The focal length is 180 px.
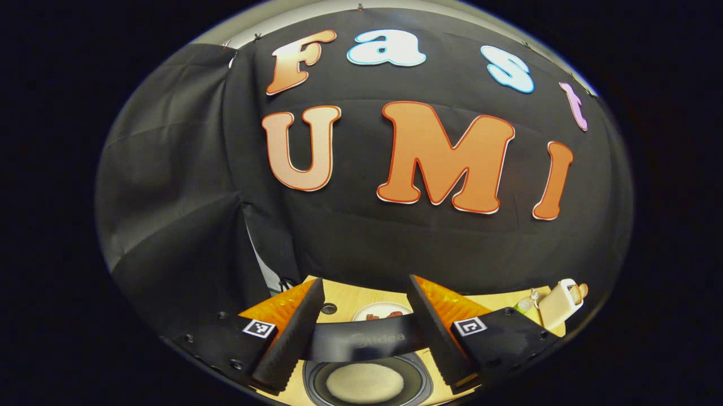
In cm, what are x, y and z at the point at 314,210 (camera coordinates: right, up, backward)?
(-16.5, -1.6, -61.8)

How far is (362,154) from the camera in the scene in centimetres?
47.7

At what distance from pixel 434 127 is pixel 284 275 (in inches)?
43.85

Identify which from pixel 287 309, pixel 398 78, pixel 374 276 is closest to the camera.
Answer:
pixel 287 309

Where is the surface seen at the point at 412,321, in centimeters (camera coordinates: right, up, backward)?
(4.0, -10.1, -10.9)

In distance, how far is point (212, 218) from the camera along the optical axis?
1.830 ft

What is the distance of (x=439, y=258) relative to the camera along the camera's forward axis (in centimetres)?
52.5

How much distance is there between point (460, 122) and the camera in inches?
13.85

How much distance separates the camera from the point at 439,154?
1.330ft

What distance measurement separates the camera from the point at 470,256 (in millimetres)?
485

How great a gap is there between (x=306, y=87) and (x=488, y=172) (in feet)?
1.981

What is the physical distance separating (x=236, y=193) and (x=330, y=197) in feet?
1.609

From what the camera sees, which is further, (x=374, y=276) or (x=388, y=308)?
(x=374, y=276)

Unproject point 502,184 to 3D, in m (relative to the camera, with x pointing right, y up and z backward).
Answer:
(0.379, 0.067, -0.373)

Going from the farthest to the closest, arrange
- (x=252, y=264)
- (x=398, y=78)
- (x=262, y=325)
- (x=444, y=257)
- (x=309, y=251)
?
1. (x=252, y=264)
2. (x=309, y=251)
3. (x=444, y=257)
4. (x=398, y=78)
5. (x=262, y=325)

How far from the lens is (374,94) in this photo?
1.295ft

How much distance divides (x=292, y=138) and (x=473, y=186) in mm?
576

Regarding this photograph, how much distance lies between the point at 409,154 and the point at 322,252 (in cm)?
53.1

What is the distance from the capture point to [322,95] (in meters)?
0.438

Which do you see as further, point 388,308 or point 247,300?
point 247,300

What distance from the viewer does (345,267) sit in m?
0.685

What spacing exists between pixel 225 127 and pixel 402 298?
1102 millimetres

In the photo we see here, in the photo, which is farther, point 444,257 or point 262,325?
point 444,257
